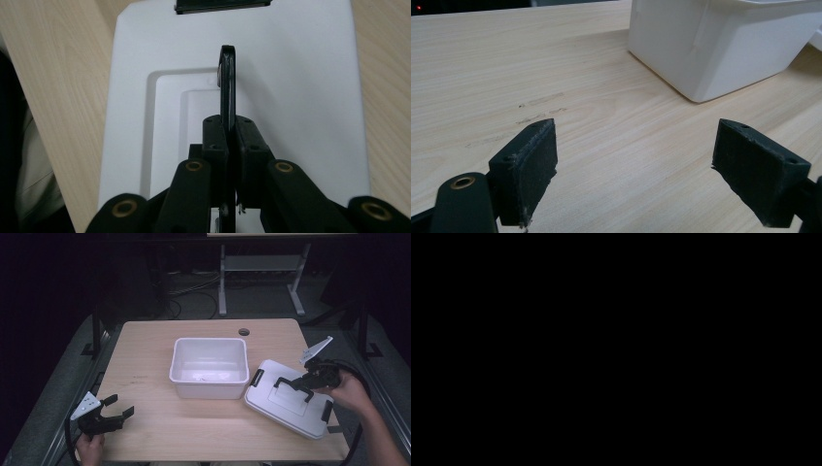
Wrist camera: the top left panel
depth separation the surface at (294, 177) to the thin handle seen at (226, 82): 3.6 cm.
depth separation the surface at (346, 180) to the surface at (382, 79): 2.9 cm.
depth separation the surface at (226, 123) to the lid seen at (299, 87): 10.1 cm.
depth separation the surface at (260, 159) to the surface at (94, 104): 16.1 cm.
